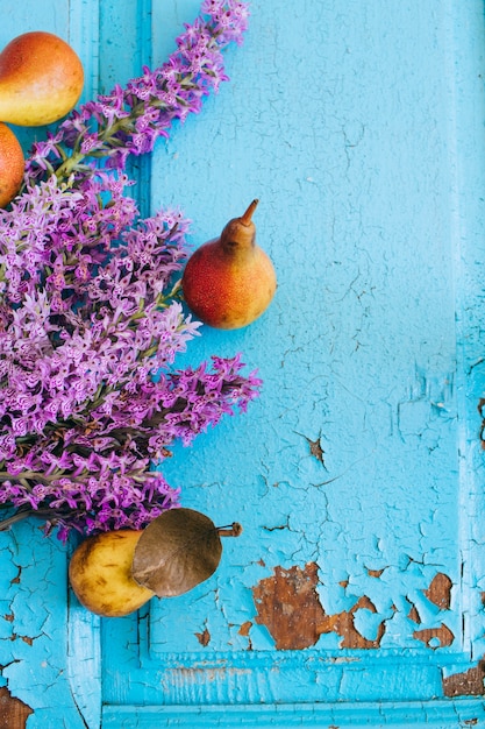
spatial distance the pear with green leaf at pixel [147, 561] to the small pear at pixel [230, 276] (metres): 0.157
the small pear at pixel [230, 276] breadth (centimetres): 5.0
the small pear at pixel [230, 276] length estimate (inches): 2.8
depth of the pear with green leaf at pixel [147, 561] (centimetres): 56.1
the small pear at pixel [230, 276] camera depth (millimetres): 596
